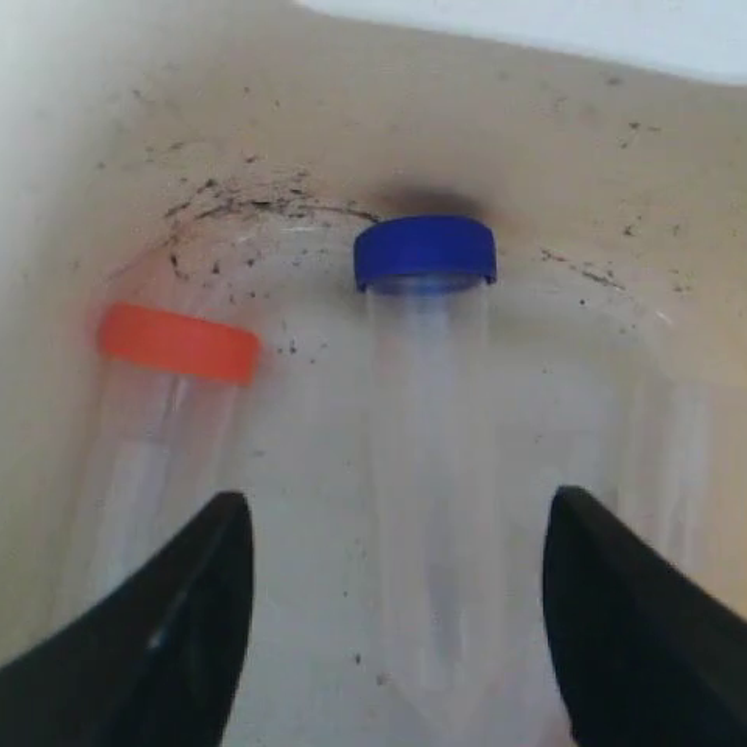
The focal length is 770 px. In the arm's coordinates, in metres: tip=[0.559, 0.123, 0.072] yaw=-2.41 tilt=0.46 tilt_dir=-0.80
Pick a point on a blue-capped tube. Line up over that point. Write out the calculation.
Blue-capped tube: pixel (428, 405)
Where the gripper would land: (399, 499)
Error right in the picture ≈ 0.007 m
Error up in the picture ≈ 0.023 m
Picture right, in the arm's axes = (cos(yaw), sin(yaw)) = (cos(-2.41), sin(-2.41)) = (-0.744, -0.668)
Picture up, in the arm's axes = (-sin(yaw), cos(yaw)) = (0.668, -0.744)
Move = error right × picture right + error up × picture up = 0.007 × (-0.744, -0.668) + 0.023 × (0.668, -0.744) = (0.010, -0.022) m
Goal = tip + move = (0.559, 0.123) + (0.010, -0.022) = (0.569, 0.101) m
Length of the move = √(0.010² + (-0.022)²) = 0.024 m
Lined up before the move (within 0.02 m)? 0.024 ≥ 0.02, so no
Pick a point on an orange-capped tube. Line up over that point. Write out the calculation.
Orange-capped tube: pixel (164, 405)
Where the gripper would land: (399, 499)
Error right in the picture ≈ -0.057 m
Error up in the picture ≈ 0.022 m
Picture right, in the arm's axes = (cos(yaw), sin(yaw)) = (cos(-2.41), sin(-2.41)) = (-0.744, -0.668)
Picture up, in the arm's axes = (-sin(yaw), cos(yaw)) = (0.668, -0.744)
Move = error right × picture right + error up × picture up = -0.057 × (-0.744, -0.668) + 0.022 × (0.668, -0.744) = (0.057, 0.022) m
Goal = tip + move = (0.559, 0.123) + (0.057, 0.022) = (0.616, 0.145) m
Length of the move = √(0.057² + 0.022²) = 0.061 m
Lined up before the move (within 0.02 m)? 0.061 ≥ 0.02, so no
